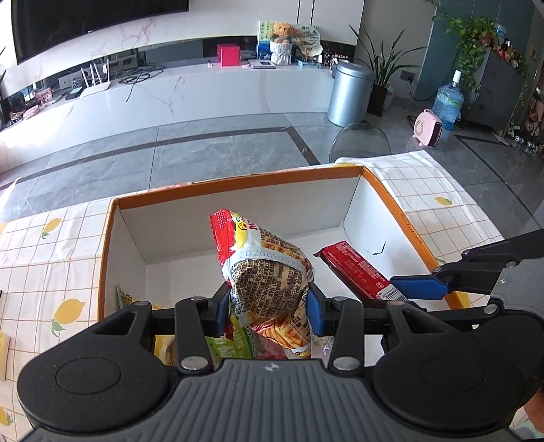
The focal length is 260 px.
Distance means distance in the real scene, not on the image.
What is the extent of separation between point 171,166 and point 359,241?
103.8 centimetres

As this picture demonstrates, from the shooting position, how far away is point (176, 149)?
123.7 centimetres

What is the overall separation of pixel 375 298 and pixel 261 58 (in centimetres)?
173.4

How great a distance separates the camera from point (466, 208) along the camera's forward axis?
0.45 m

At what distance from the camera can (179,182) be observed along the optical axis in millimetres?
1071

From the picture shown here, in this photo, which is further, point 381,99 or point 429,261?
point 381,99

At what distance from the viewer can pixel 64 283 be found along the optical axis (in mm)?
275

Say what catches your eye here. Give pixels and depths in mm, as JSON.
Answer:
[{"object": "orange-rimmed box", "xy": [236, 184], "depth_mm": 270}]

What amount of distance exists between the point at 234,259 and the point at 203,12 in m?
1.70

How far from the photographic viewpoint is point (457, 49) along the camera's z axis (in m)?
1.60

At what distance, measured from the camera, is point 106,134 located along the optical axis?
1306 mm

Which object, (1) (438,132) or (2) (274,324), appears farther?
(1) (438,132)

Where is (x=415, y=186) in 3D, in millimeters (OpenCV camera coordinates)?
(304, -75, 486)

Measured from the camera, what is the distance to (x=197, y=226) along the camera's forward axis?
29.7cm

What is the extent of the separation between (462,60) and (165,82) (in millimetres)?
2580

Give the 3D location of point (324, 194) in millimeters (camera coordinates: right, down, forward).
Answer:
(66, -33, 320)

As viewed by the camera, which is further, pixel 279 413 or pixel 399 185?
pixel 399 185

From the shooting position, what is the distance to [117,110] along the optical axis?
48.45 inches
